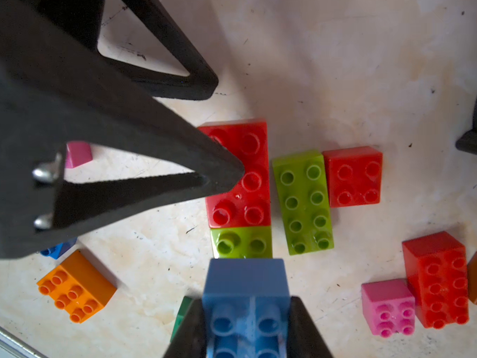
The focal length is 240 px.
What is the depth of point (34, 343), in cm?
24.2
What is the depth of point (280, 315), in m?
0.084
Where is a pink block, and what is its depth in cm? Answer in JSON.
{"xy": [387, 297], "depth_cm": 17.9}
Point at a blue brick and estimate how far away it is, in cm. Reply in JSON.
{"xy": [247, 297], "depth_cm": 8.3}
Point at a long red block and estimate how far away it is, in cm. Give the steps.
Pixel: (434, 255)
Endpoints: (431, 235), (446, 324)
Apparent size = √((446 - 431)² + (324 - 235)²) = 90 px
Real size ≈ 6.4 cm
Depth = focal length × real size / apparent size = 240 × 6.4 / 90 = 17.1 cm
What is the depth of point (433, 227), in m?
0.177
